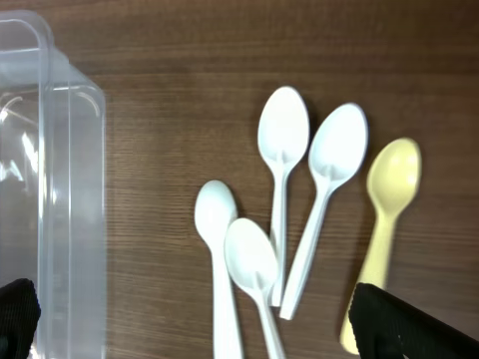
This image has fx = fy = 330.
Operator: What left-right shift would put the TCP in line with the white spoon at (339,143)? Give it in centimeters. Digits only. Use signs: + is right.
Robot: +10.9
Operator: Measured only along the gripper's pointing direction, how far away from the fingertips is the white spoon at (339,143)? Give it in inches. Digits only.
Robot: 6.3
